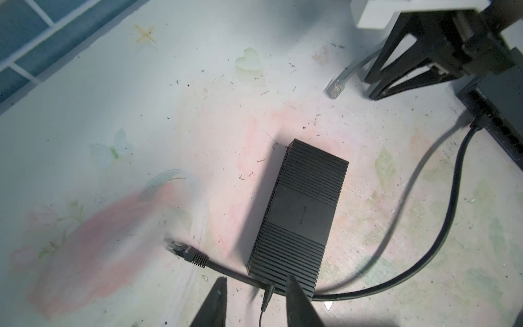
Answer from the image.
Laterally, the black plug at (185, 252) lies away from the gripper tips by 7.0 cm to the left.
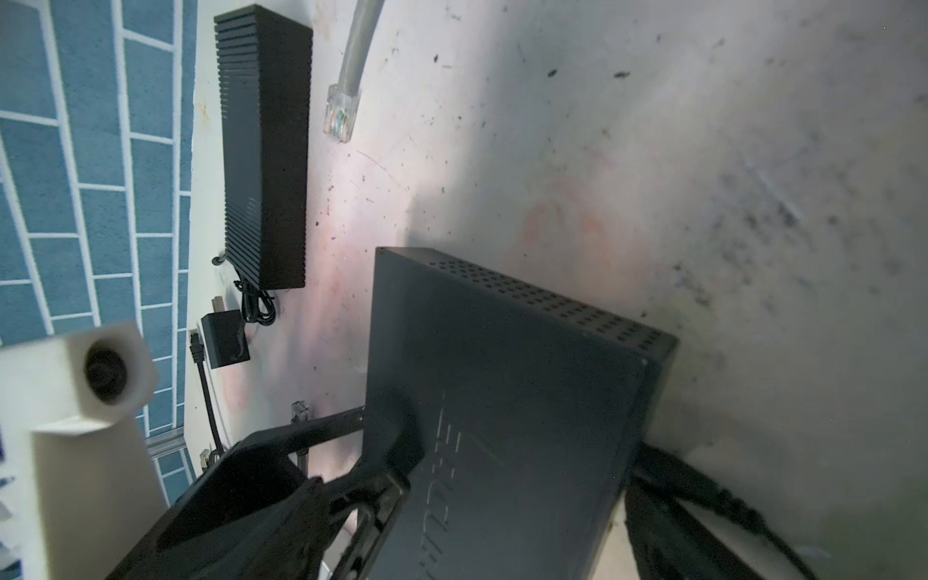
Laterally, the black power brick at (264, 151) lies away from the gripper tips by 11.3 cm to the left.
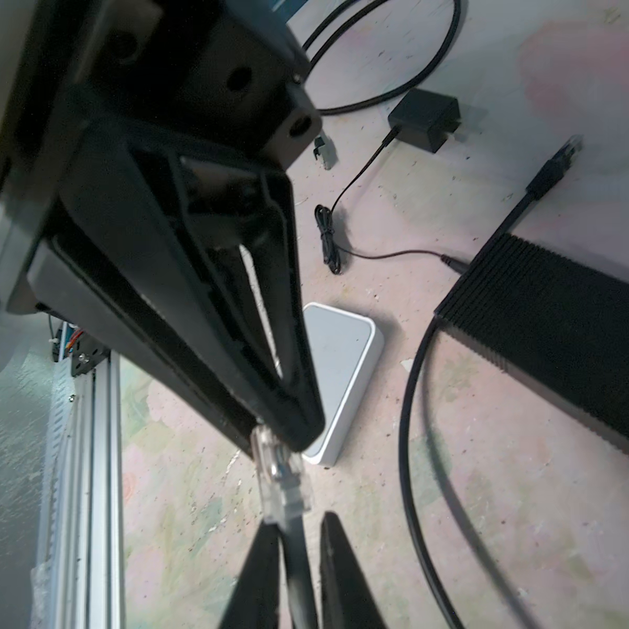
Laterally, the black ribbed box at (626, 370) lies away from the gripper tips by 16.2 cm to the right.
